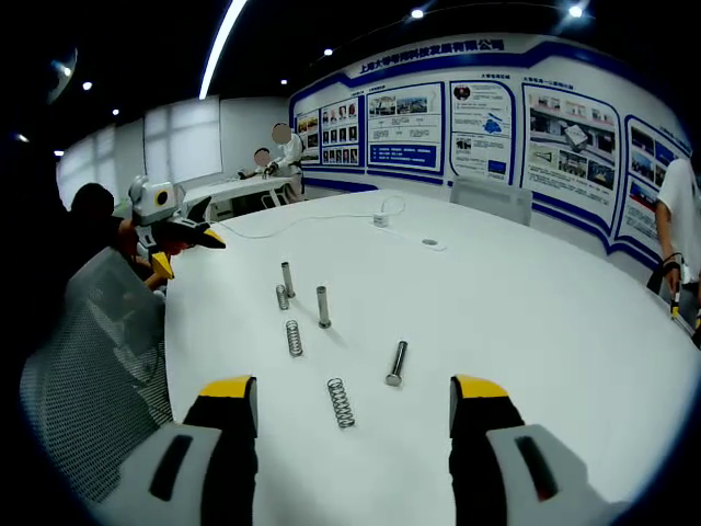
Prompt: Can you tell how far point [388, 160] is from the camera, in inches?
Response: approximately 103.3 inches

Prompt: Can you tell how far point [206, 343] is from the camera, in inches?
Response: approximately 10.1 inches

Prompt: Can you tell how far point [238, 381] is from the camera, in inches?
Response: approximately 3.3 inches

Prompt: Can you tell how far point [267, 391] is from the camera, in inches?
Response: approximately 8.1 inches

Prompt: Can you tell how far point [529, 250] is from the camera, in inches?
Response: approximately 21.2 inches

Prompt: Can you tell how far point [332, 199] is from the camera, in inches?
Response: approximately 40.5 inches

